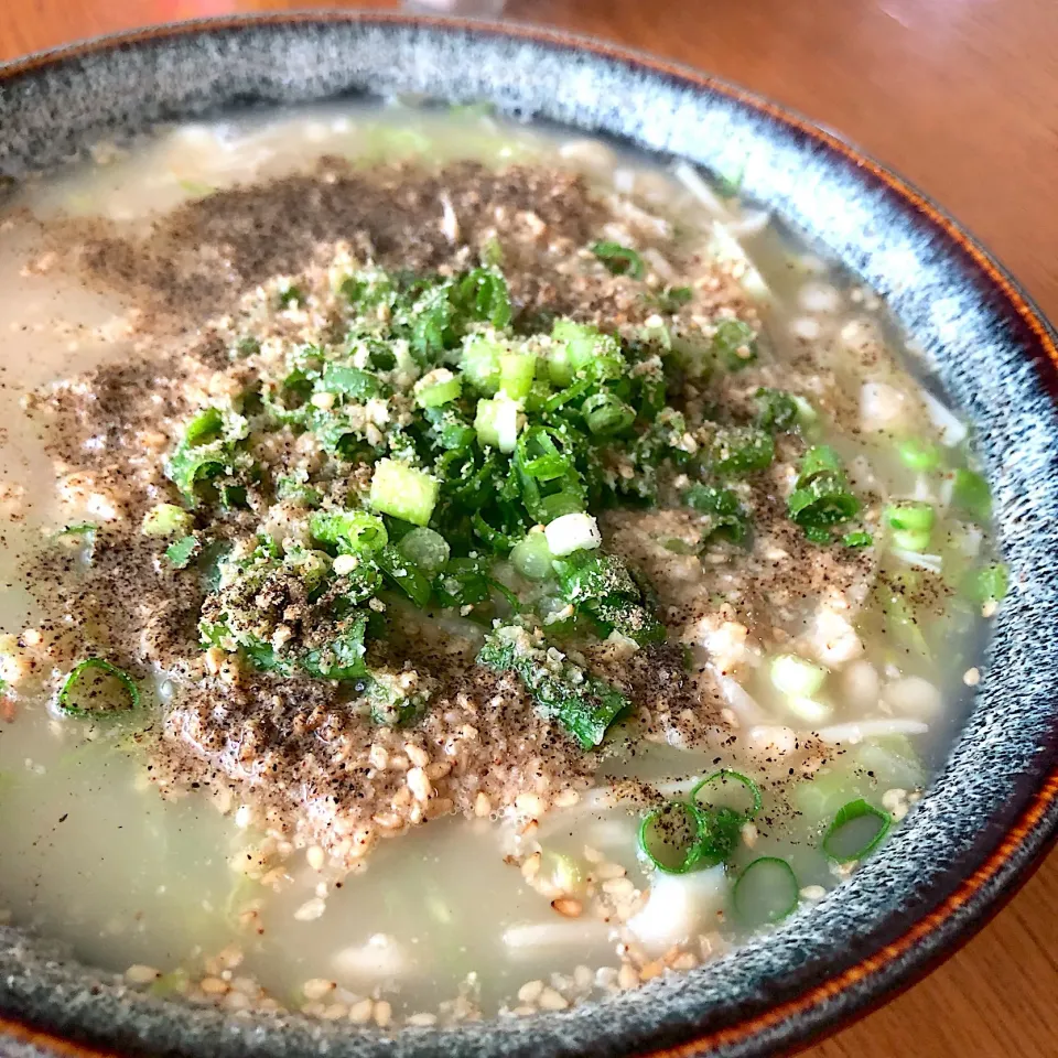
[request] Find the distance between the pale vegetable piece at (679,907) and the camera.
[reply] Around 7.8 in.
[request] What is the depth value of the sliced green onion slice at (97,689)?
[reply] Around 8.3 in.
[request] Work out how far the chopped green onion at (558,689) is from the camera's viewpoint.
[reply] Around 8.4 in.
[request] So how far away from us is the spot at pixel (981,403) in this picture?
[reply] Around 10.0 in.
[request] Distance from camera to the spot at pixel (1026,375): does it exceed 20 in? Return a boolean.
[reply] False
